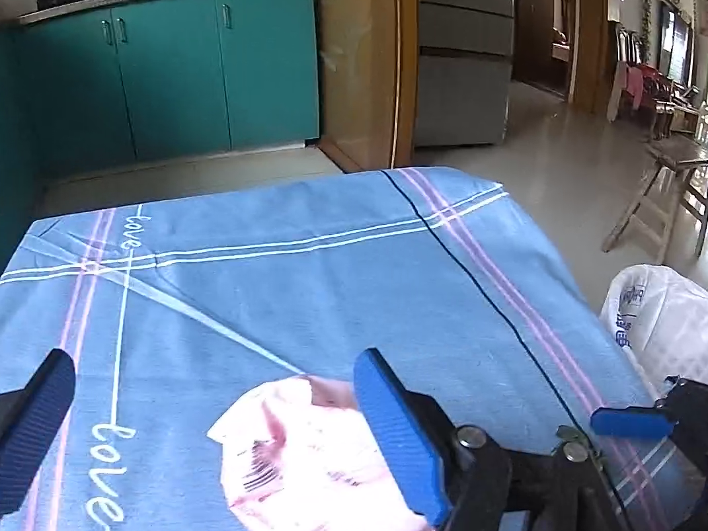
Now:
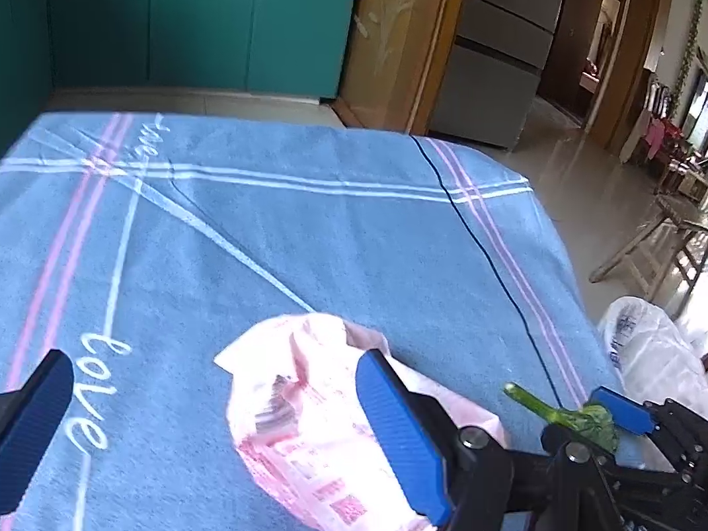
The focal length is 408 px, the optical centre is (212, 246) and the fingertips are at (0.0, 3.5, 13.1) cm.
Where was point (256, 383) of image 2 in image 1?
[240, 449]
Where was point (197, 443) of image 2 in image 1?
[201, 506]
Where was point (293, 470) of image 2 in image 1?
[283, 520]
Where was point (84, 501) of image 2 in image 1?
out of view
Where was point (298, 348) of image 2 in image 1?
[272, 413]
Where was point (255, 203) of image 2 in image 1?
[234, 277]
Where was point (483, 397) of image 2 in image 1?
[474, 417]
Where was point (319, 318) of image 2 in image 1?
[288, 383]
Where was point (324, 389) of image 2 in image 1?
[299, 446]
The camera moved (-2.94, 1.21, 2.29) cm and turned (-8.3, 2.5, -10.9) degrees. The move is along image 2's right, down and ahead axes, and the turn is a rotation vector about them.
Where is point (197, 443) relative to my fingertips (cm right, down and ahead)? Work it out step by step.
Match in image 1: (201, 506)
Lens distortion: too large to triangulate
Estimated depth: about 17.0 cm
Right of the camera: about -0.7 cm
Down from the camera: about 9.0 cm
From the fingertips = (right, down, depth) - fingertips = (-0.7, 9.0, 17.0) - (0.0, 3.5, 13.1) = (-0.7, 5.5, 3.9) cm
Is that point where the fingertips would close? no
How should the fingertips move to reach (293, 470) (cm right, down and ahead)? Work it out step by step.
Match in image 1: (283, 520)
Lens distortion: too large to triangulate
Estimated depth: about 14.2 cm
Right of the camera: about 3.2 cm
Down from the camera: about 8.9 cm
From the fingertips = (right, down, depth) - fingertips = (3.2, 8.9, 14.2) - (0.0, 3.5, 13.1) = (3.2, 5.4, 1.1) cm
Is that point where the fingertips would close? no
